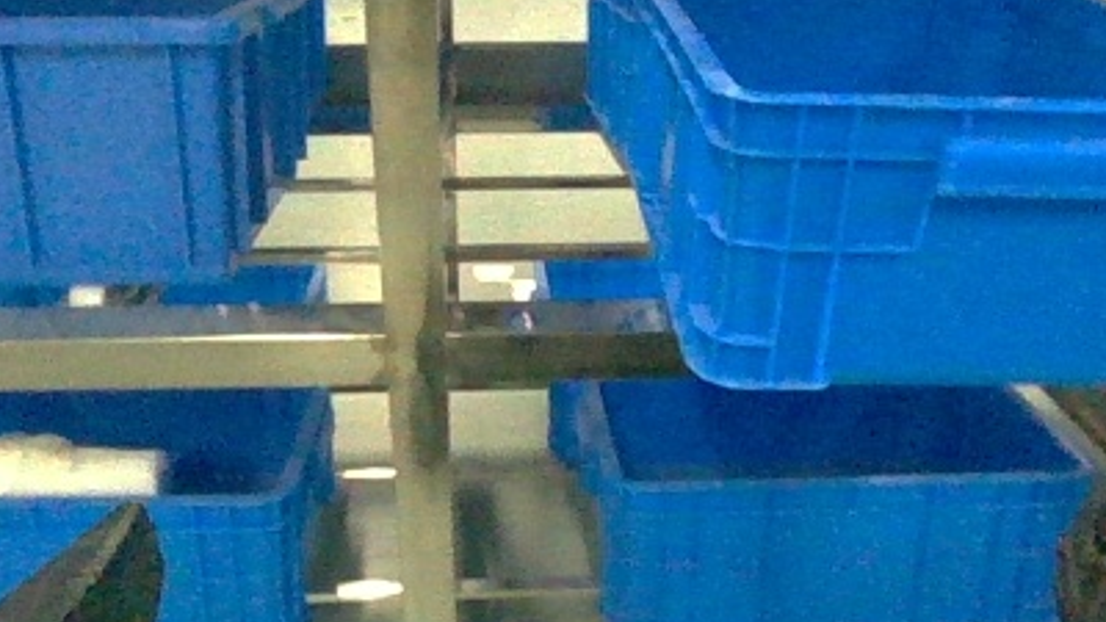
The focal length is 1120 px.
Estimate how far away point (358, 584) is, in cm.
114.0
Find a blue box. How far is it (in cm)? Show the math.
Pixel: (875, 512)
Edge pixels: (601, 511), (1076, 511)
Apparent span = 1076 - 601 = 475 px
True span ~ 41.3 cm
Depth = focal length * true span / apparent span = 1120 * 41.3 / 475 = 97.4 cm
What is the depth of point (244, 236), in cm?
75.9
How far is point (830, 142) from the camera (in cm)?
54.0
